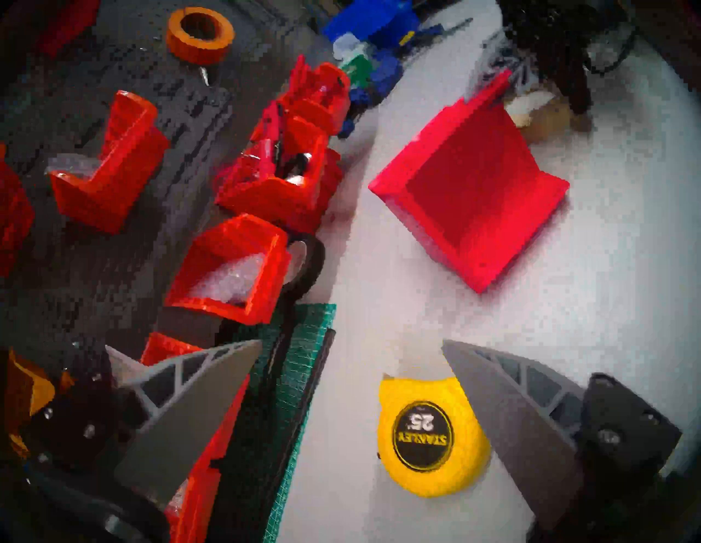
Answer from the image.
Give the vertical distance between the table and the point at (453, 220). ~5 cm
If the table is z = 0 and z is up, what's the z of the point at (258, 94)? ~18 cm
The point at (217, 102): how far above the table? ~23 cm
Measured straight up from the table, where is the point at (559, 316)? ~0 cm
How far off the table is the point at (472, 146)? ~9 cm
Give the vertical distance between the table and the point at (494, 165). ~6 cm
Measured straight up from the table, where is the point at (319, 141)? ~11 cm
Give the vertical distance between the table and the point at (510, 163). ~5 cm
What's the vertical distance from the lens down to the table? ~23 cm
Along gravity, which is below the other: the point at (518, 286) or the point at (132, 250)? The point at (518, 286)
